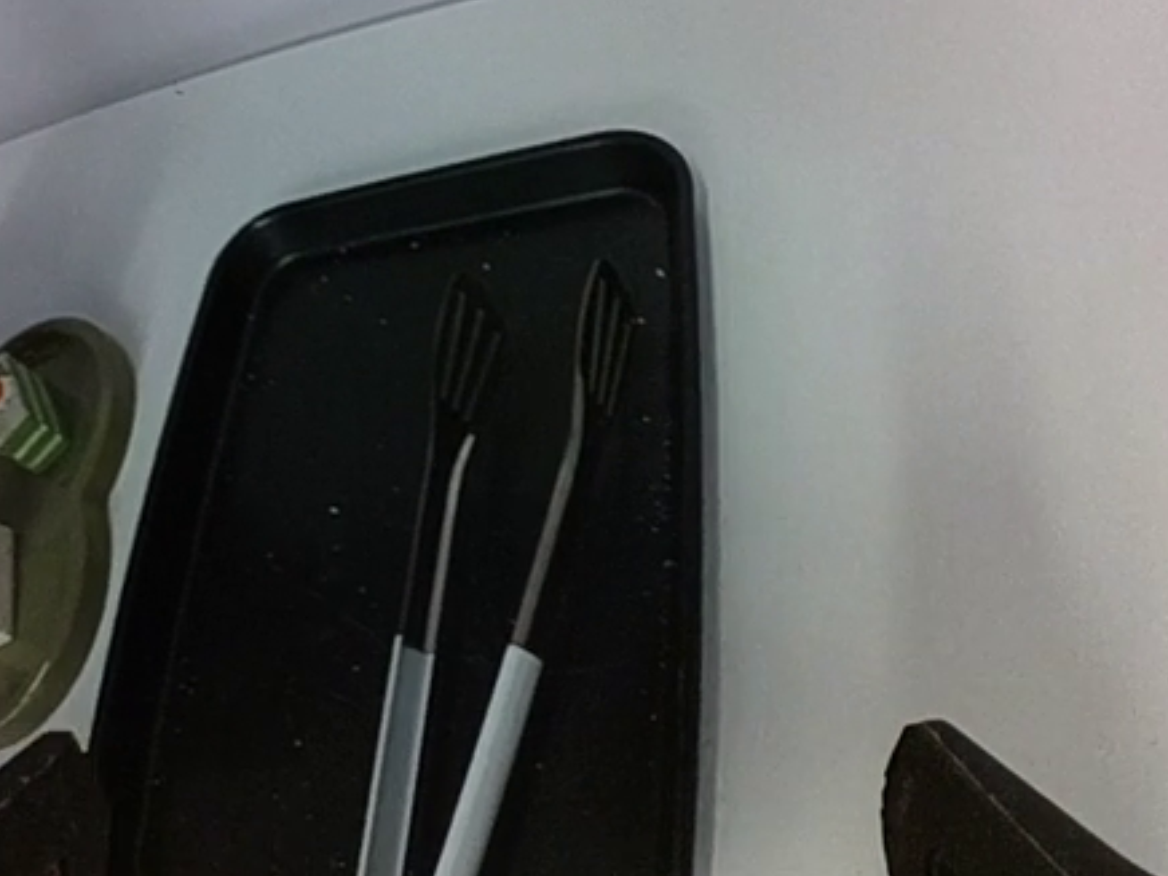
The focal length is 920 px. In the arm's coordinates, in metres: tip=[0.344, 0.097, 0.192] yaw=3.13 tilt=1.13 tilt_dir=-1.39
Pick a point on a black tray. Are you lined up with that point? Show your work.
Black tray: pixel (261, 606)
Where the gripper would land if it went straight down: (743, 852)
Error right in the picture ~ -0.183 m
Error up in the picture ~ 0.107 m
Picture right, in the arm's axes = (cos(yaw), sin(yaw)) = (cos(3.13), sin(3.13)) = (-1.000, 0.012)
Picture up, in the arm's axes = (-sin(yaw), cos(yaw)) = (-0.012, -1.000)
Move = error right * picture right + error up * picture up = -0.183 * (-1.000, 0.012) + 0.107 * (-0.012, -1.000) = (0.182, -0.109) m
Target = tip + move = (0.344, 0.097) + (0.182, -0.109) = (0.526, -0.012) m
Distance to move = sqrt(0.182**2 + (-0.109)**2) = 0.212 m
Lined up (within 0.02 m)? 0.212 >= 0.02, so no
